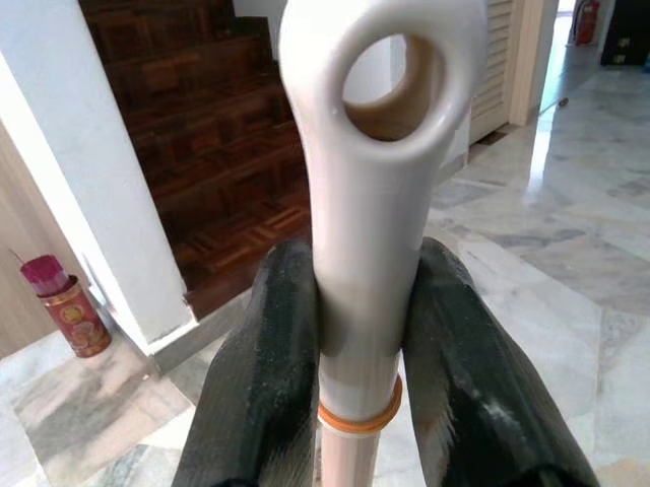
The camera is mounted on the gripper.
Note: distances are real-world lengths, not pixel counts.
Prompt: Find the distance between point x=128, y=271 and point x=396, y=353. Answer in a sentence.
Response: The segment joining point x=128, y=271 and point x=396, y=353 has a length of 102.3 centimeters.

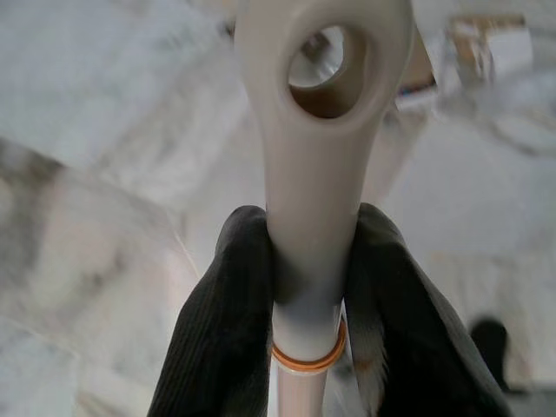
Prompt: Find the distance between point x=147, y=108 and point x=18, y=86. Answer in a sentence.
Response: The segment joining point x=147, y=108 and point x=18, y=86 has a length of 34.1 centimeters.

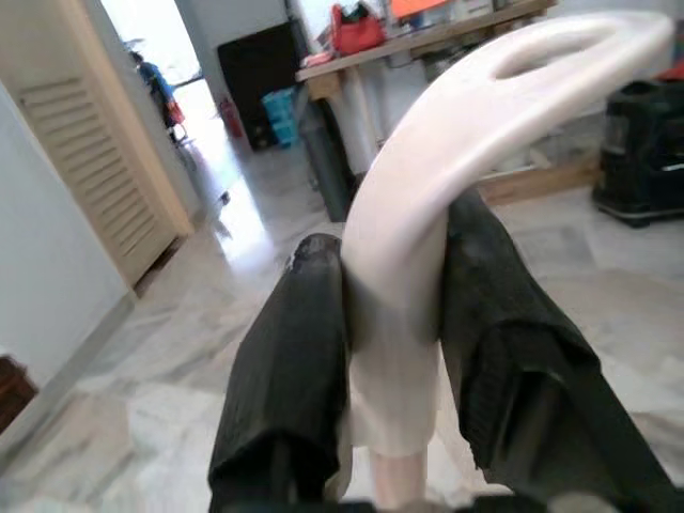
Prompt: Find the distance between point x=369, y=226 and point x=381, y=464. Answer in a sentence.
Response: The segment joining point x=369, y=226 and point x=381, y=464 has a length of 8.1 centimeters.

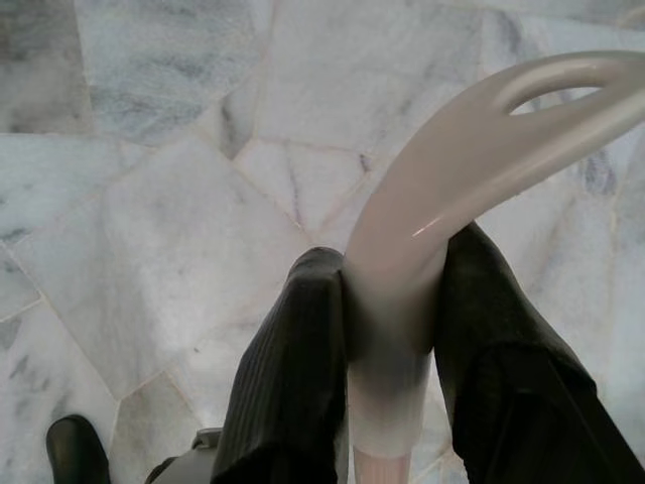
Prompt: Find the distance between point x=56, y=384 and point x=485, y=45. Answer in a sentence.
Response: The segment joining point x=56, y=384 and point x=485, y=45 has a length of 97.2 centimeters.

